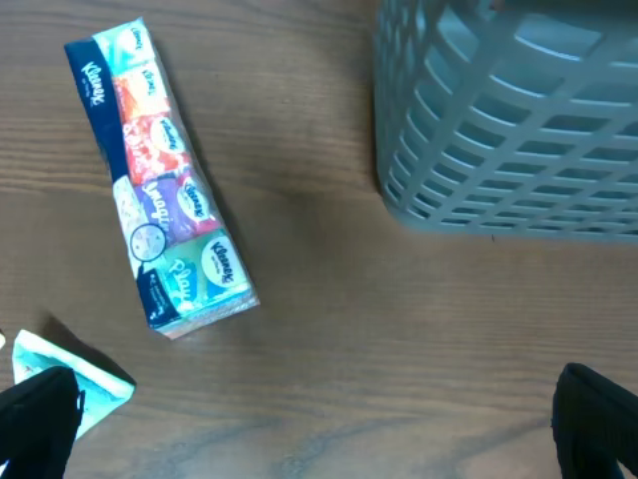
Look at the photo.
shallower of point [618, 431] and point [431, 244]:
Point [618, 431].
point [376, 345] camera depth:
34.4 centimetres.
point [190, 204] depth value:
30.4 centimetres.
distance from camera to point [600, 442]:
8.4 centimetres.
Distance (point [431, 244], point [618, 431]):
30.9 centimetres.
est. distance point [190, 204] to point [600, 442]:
27.1 centimetres.
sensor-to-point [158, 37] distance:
43.4 centimetres.
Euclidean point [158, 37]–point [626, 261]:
49.4 centimetres.
